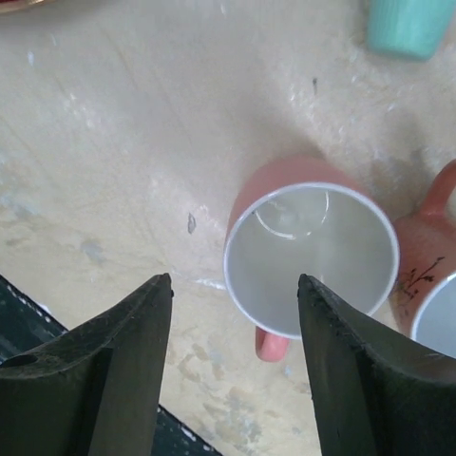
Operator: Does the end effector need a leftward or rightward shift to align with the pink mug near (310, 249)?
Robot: right
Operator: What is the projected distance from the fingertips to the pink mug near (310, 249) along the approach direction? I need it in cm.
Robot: approx. 11.5 cm
